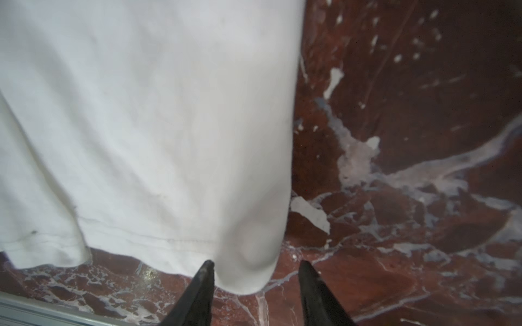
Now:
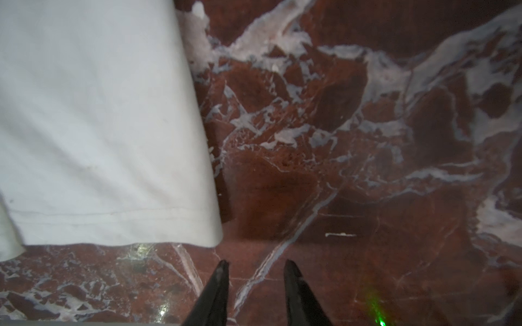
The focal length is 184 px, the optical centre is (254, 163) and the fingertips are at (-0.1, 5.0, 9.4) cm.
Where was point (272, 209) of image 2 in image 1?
[361, 292]
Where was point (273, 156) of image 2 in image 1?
[384, 258]
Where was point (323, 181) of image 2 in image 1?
[420, 285]
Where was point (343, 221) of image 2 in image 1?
[422, 314]
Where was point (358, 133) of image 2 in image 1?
[472, 260]
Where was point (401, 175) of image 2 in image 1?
[495, 296]
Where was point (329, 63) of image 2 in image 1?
[475, 208]
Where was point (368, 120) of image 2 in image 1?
[487, 254]
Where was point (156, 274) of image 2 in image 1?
[229, 311]
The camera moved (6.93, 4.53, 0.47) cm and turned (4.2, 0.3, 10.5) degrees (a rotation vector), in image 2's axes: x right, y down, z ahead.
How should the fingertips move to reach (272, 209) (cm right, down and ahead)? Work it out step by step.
In image 1: (361, 292)
Lens distortion: small
Corrected for the turn = (361, 292) rotated by (-4.2, -0.3, -10.5) degrees = (389, 289)
Disparity in x = 389 − 272 = 117 px
Pixels from centre = 389 − 254 = 135 px
Depth = (focal length × move right − pixels from centre × move ahead) / disparity = (184 × 6.93 − 135 × 0.47) / 117 = (1275.12 − 63.45) / 117 = 1211.67 / 117 = 10.4 cm
Right of the camera ≈ 1.0 cm
Down from the camera ≈ 2.4 cm
From the fingertips = (right, down, depth) − fingertips = (1.0, 2.4, 10.4) − (-0.1, 5.0, 9.4) = (1.1, -2.6, 1.0) cm
Between the fingers? no
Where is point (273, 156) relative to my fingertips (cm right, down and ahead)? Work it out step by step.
In image 1: (384, 258)
Lens distortion: small
Corrected for the turn = (384, 258) rotated by (-4.2, -0.3, -10.5) degrees = (404, 249)
Disparity in x = 404 − 273 = 131 px
Pixels from centre = 404 − 254 = 150 px
Depth = (focal length × move right − pixels from centre × move ahead) / disparity = (184 × 6.93 − 150 × 0.47) / 131 = (1275.12 − 70.5) / 131 = 1204.62 / 131 = 9.2 cm
Right of the camera = (x − centre x) × depth / focal length = (273 − 254) × 9.2 / 184 = 0.9 cm
Down from the camera = (y − centre y) × depth / focal length = (156 − 163) × 9.2 / 184 = -0.3 cm
From the fingertips = (right, down, depth) − fingertips = (0.9, -0.3, 9.2) − (-0.1, 5.0, 9.4) = (1.0, -5.3, -0.2) cm
Between the fingers? no
